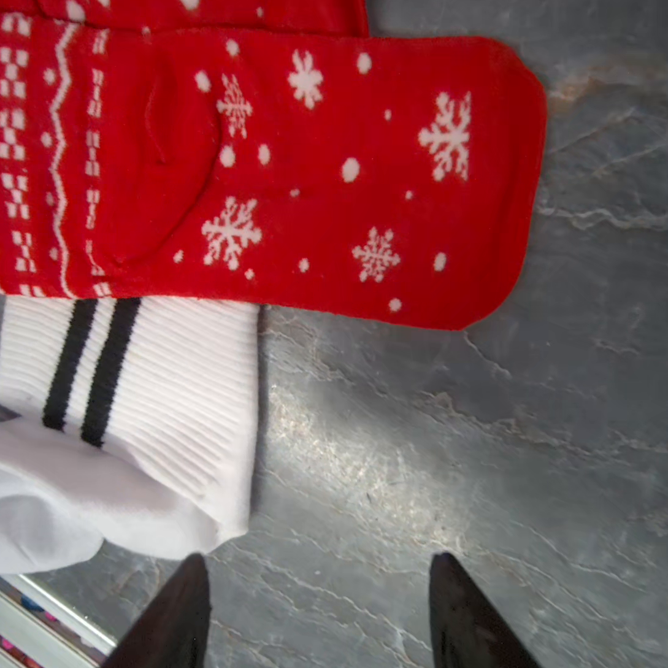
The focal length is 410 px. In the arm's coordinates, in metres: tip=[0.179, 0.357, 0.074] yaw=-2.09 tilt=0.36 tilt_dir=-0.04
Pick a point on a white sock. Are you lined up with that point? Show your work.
White sock: pixel (12, 497)
Spot straight below the gripper: (345, 465)
Error right in the image ≈ -0.129 m
Error up in the image ≈ -0.015 m
Image right, in the arm's axes = (cos(yaw), sin(yaw)) = (cos(-2.09), sin(-2.09)) = (-0.496, -0.868)
Image up, in the arm's axes = (-sin(yaw), cos(yaw)) = (0.868, -0.496)
Move = error right × image right + error up × image up = -0.129 × (-0.496, -0.868) + (-0.015) × (0.868, -0.496) = (0.051, 0.119) m
Target = tip + move = (0.179, 0.357) + (0.051, 0.119) = (0.230, 0.476) m
Distance to move = √(0.051² + 0.119²) = 0.129 m
Lined up (within 0.02 m)? 0.129 ≥ 0.02, so no
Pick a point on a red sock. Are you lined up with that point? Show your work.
Red sock: pixel (314, 173)
Spot straight below the gripper: (345, 465)
Error right in the image ≈ -0.010 m
Error up in the image ≈ 0.097 m
Image right, in the arm's axes = (cos(yaw), sin(yaw)) = (cos(-2.09), sin(-2.09)) = (-0.496, -0.868)
Image up, in the arm's axes = (-sin(yaw), cos(yaw)) = (0.868, -0.496)
Move = error right × image right + error up × image up = -0.010 × (-0.496, -0.868) + 0.097 × (0.868, -0.496) = (0.089, -0.039) m
Target = tip + move = (0.179, 0.357) + (0.089, -0.039) = (0.268, 0.318) m
Distance to move = √(0.089² + (-0.039)²) = 0.097 m
Lined up (within 0.02 m)? 0.097 ≥ 0.02, so no
